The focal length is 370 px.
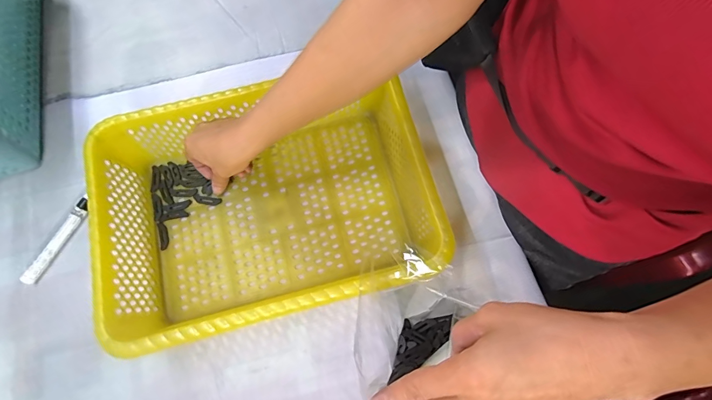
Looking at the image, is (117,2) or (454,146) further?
(117,2)

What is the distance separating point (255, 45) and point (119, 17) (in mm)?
219

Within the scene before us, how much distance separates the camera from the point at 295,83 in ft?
1.113

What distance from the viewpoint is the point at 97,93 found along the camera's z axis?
52.2 centimetres

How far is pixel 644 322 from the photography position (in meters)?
0.197

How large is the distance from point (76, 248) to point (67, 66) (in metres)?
0.272

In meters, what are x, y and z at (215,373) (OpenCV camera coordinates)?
(-0.160, 0.198, 0.422)

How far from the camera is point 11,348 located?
1.408 feet

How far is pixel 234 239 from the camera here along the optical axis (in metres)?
0.461

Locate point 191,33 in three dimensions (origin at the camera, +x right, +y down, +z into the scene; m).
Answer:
(-0.245, -0.248, 0.550)

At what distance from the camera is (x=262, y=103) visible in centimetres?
36.7

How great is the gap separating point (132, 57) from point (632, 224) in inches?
25.53

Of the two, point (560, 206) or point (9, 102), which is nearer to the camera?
point (560, 206)

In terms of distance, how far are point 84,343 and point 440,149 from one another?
49.1 cm

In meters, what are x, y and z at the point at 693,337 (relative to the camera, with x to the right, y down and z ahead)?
(0.173, 0.071, 0.190)

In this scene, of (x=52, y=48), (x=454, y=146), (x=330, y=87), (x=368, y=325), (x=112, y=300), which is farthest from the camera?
(x=52, y=48)

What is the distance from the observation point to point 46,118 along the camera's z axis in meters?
0.508

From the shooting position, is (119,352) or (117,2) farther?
(117,2)

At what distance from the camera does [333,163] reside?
1.595ft

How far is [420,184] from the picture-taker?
39.8 cm

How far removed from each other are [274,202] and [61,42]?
1.345 ft

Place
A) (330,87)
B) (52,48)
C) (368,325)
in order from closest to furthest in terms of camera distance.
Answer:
(330,87), (368,325), (52,48)

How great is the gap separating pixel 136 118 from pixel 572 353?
458 mm
